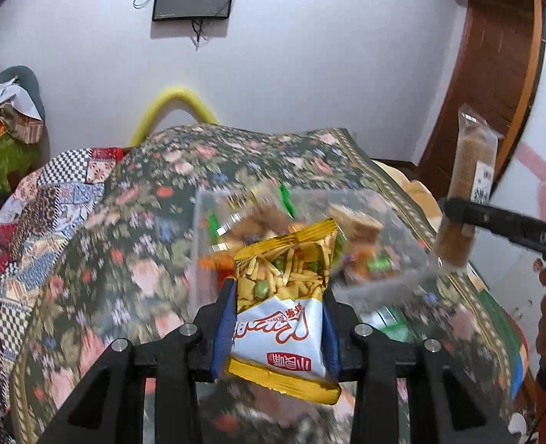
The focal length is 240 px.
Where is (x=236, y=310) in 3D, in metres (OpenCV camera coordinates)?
(-0.017, 0.040, 0.101)

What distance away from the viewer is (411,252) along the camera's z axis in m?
0.335

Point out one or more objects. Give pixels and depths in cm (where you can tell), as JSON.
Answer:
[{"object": "clear plastic box", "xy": [385, 283]}, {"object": "yellow curved tube", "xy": [176, 93], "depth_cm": 109.9}]

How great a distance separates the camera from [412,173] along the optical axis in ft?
6.610

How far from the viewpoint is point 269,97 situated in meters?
1.310

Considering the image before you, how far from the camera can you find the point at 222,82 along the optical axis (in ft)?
3.808

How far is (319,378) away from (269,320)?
0.107 feet

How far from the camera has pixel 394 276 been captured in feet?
0.789

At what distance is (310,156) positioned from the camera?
0.548 metres

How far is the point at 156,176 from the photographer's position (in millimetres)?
386

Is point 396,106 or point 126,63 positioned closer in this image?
point 126,63

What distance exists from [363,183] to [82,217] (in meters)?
0.791

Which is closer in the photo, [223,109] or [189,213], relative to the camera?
[189,213]

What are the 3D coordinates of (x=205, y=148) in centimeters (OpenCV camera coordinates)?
(-13.7, -14.9, 45.4)

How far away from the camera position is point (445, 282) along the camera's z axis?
286 millimetres

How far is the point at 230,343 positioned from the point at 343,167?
0.515 m

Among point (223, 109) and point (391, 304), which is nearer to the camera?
point (391, 304)

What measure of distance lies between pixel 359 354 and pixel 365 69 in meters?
1.771
